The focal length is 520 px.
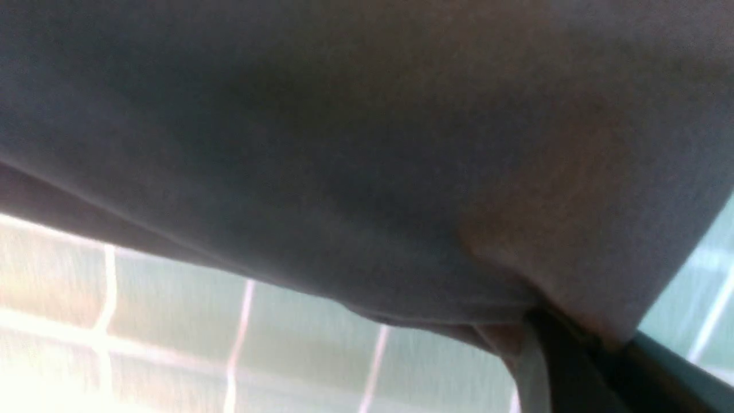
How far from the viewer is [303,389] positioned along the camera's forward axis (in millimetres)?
191

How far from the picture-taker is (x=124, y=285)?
0.625 ft

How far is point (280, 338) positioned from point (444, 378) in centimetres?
6.0

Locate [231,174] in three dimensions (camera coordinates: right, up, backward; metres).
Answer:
(-0.041, 0.012, -0.146)

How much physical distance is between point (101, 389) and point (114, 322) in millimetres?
32

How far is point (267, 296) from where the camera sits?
18.3 centimetres

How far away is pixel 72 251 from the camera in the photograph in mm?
190

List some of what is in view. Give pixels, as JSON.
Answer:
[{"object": "shirt", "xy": [367, 143]}]

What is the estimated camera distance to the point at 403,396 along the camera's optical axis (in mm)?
185

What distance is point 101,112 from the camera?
0.143m

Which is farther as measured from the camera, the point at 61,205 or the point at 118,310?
the point at 118,310

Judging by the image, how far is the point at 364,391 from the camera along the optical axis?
18.8cm

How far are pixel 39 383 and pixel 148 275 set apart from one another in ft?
0.240

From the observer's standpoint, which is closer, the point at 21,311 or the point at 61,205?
the point at 61,205

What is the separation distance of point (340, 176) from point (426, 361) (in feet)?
0.255

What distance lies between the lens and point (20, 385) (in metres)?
0.211

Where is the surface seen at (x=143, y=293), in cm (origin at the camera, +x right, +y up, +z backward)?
(-8.5, -2.8, -19.0)
